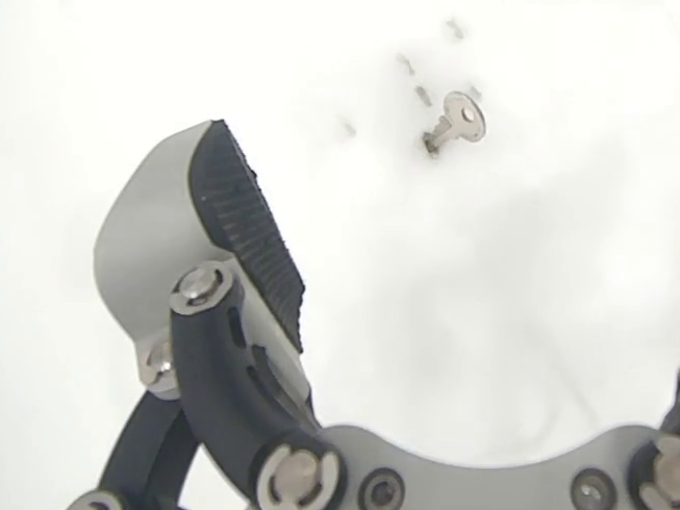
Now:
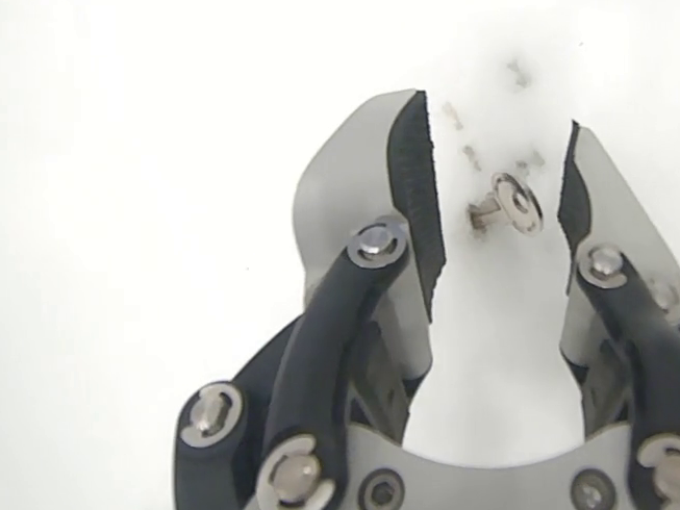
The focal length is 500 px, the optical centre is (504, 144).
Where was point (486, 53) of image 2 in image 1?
[428, 15]
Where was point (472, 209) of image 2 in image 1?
[426, 136]
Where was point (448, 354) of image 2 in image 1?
[414, 255]
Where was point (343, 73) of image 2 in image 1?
[310, 37]
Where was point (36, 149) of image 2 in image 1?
[15, 123]
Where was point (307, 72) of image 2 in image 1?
[279, 37]
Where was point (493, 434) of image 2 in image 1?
[455, 316]
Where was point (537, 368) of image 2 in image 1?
[486, 257]
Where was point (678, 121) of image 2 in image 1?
[575, 58]
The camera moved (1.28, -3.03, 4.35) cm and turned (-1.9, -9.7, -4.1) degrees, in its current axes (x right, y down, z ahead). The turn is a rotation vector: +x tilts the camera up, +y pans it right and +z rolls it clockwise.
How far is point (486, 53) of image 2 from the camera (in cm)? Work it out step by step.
In image 1: (428, 15)
Lens distortion: small
Corrected for the turn = (428, 15) rotated by (1.9, 9.7, 4.1) degrees = (523, -4)
Disparity in y = -4 - 53 = -57 px
Pixels from centre = -4 - 144 = -148 px
Depth = (focal length × move down - pixels from centre × move ahead) / disparity = (500 × (-3.03) - (-148) × 4.35) / (-57) = (-1515 - (-643.8)) / (-57) = -871.2 / (-57) = 15.3 cm
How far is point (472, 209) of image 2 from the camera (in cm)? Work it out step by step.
In image 1: (426, 136)
Lens distortion: small
Corrected for the turn = (426, 136) rotated by (1.9, 9.7, 4.1) degrees = (513, 117)
Disparity in y = 117 - 209 = -92 px
Pixels from centre = 117 - 144 = -27 px
Depth = (focal length × move down - pixels from centre × move ahead) / disparity = (500 × (-3.03) - (-27) × 4.35) / (-92) = (-1515 - (-117.45)) / (-92) = -1397.55 / (-92) = 15.2 cm
